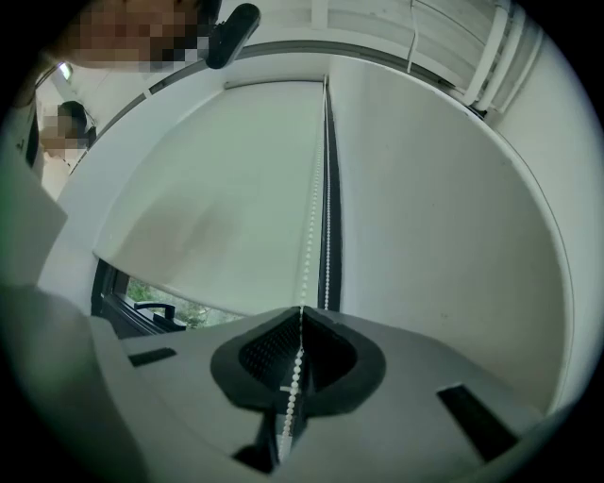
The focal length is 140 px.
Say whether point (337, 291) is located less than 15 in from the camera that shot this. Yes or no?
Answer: yes
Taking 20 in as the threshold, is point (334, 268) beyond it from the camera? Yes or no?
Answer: no
